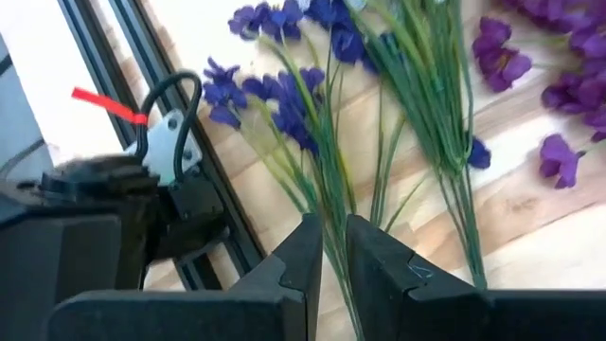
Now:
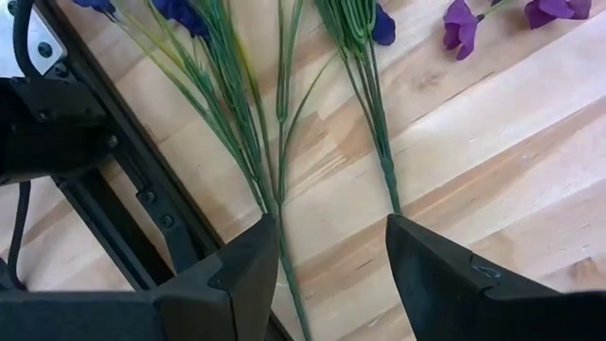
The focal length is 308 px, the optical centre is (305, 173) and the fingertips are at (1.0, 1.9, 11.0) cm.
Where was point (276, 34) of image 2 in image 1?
[376, 151]
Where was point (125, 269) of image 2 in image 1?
out of view
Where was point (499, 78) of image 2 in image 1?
[601, 209]
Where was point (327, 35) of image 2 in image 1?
[422, 155]
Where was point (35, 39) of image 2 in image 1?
[185, 148]
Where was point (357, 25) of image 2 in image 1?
[454, 153]
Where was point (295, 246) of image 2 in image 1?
out of view
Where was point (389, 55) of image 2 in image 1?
[483, 177]
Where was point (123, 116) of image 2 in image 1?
[235, 209]
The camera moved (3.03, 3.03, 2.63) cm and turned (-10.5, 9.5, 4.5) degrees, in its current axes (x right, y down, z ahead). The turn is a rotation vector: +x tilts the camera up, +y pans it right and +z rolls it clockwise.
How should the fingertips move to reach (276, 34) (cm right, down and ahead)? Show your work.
In image 1: (376, 151)
Lens distortion: small
Without the rotation = (376, 151) rotated by (10.5, -9.5, -4.5) degrees = (321, 90)
Disparity in y = 90 − 34 = 56 px
Pixels from centre = 90 − 173 = -83 px
Depth = (focal length × move down − pixels from centre × move ahead) / disparity = (308 × 3.03 − (-83) × 2.63) / 56 = (933.24 − (-218.29)) / 56 = 1151.53 / 56 = 20.6 cm
Right of the camera = (x − centre x) × depth / focal length = (276 − 305) × 20.6 / 308 = -1.9 cm
Down from the camera = (y − centre y) × depth / focal length = (34 − 173) × 20.6 / 308 = -9.3 cm
From the fingertips = (right, down, depth) − fingertips = (-1.9, -9.3, 20.6) − (1.0, 1.9, 11.0) = (-2.9, -11.2, 9.6) cm
Between the fingers? no
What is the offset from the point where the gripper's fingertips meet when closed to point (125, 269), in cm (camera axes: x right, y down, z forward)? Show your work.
In image 1: out of view, so can't triangulate
Estimated depth ≈ 22.9 cm
Right of the camera ≈ -13.6 cm
Down from the camera ≈ 7.2 cm
From the fingertips = (right, down, depth) − fingertips = (-13.6, 7.2, 22.9) − (1.0, 1.9, 11.0) = (-14.6, 5.3, 11.9) cm
Between the fingers? no
